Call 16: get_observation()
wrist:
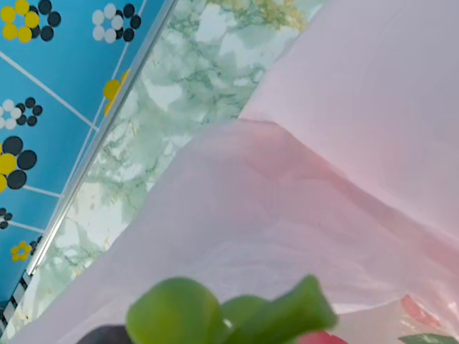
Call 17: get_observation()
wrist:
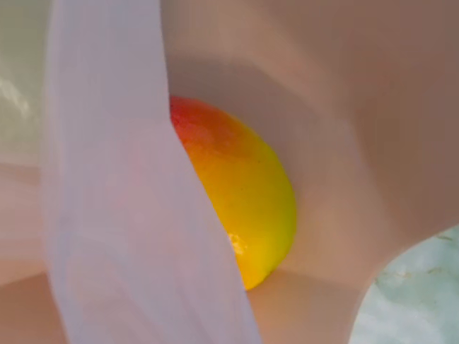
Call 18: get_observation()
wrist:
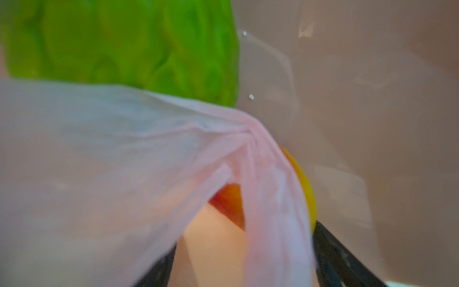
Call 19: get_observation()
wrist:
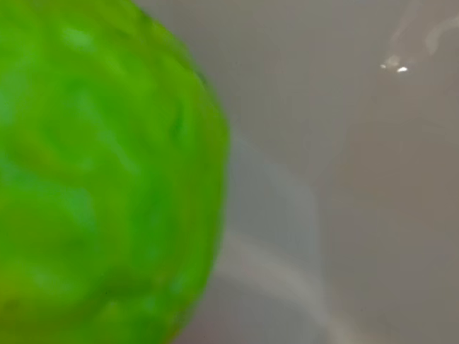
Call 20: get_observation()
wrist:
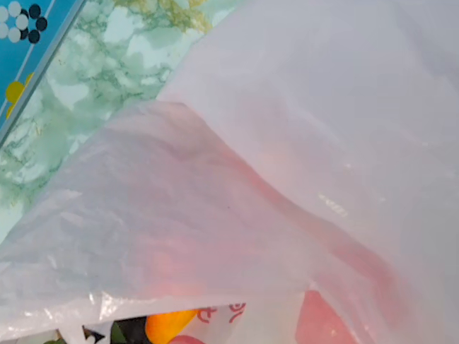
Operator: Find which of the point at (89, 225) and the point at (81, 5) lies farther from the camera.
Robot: The point at (81, 5).
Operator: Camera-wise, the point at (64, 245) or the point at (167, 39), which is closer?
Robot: The point at (64, 245).
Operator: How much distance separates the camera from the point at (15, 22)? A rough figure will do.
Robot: About 57 cm.
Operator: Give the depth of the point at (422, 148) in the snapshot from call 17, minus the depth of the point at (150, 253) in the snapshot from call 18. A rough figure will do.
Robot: 9 cm.
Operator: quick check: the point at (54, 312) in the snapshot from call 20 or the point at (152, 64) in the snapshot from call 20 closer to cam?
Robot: The point at (54, 312) in the snapshot from call 20.
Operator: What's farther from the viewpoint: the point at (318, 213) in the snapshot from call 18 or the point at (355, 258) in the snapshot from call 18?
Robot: The point at (318, 213) in the snapshot from call 18.
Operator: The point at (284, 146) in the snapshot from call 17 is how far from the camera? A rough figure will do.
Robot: About 19 cm.
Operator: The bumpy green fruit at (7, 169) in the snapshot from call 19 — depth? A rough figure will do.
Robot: About 6 cm.
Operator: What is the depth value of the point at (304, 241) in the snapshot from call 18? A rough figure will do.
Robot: About 8 cm.
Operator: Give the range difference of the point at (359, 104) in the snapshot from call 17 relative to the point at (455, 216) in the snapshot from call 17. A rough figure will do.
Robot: About 3 cm.
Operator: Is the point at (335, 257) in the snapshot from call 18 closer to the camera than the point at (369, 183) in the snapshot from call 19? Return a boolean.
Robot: True
